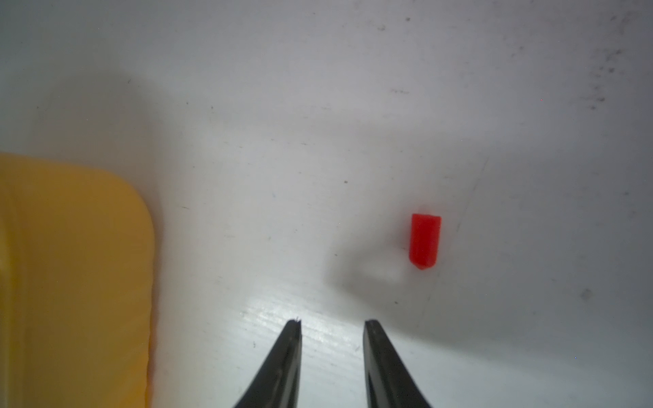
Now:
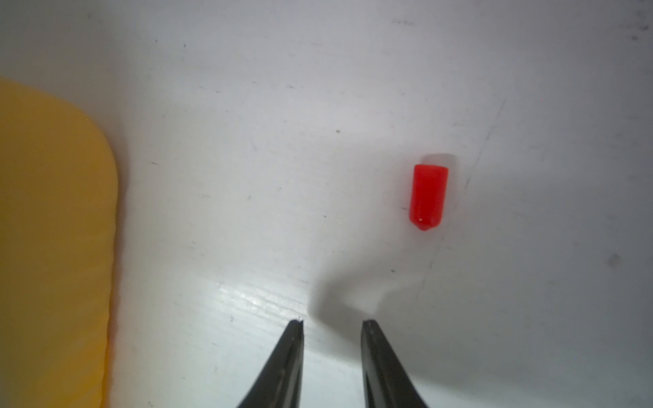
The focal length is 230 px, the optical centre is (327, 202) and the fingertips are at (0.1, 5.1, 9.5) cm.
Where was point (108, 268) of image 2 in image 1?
[147, 314]
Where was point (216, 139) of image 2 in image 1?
[240, 187]
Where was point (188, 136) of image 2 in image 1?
[215, 184]
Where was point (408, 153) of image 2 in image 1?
[406, 201]
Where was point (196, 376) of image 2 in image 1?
[222, 397]
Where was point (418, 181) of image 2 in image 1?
[415, 228]
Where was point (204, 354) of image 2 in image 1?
[229, 376]
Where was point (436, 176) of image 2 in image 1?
[431, 224]
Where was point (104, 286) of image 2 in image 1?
[144, 331]
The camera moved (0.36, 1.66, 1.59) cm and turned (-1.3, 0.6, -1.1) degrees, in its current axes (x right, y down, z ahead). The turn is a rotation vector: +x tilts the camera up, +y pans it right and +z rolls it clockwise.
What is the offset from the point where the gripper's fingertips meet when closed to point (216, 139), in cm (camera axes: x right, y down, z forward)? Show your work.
In image 1: (240, 187)
Lens distortion: small, but non-square pixels can throw off triangulation
Depth by eye: about 10.8 cm
Right of the camera: about -5.2 cm
Down from the camera: about -2.8 cm
Offset = (right, down, depth) - fingertips = (-5.2, -2.8, 10.8) - (0.1, 5.1, 9.5) = (-5.3, -7.9, 1.3) cm
Between the fingers? no
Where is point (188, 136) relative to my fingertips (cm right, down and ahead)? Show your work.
In image 1: (215, 184)
Lens distortion: small
With the camera's turn undone = (215, 184) rotated by (1.3, -0.6, 1.1) degrees = (212, 176)
Disparity in y = 176 - 136 = 40 px
Pixels from centre = 176 - 202 = -26 px
Depth = (focal length * move down - pixels from centre * move ahead) / disparity = (230 * 1.66 - (-26) * 1.59) / 40 = (381.8 - (-41.34)) / 40 = 423.14 / 40 = 10.6 cm
Right of the camera = (x - centre x) * depth / focal length = (188 - 327) * 10.6 / 230 = -6.4 cm
Down from the camera = (y - centre y) * depth / focal length = (136 - 202) * 10.6 / 230 = -3.0 cm
Offset = (right, down, depth) - fingertips = (-6.4, -3.0, 10.6) - (0.1, 5.1, 9.5) = (-6.5, -8.1, 1.1) cm
Between the fingers? no
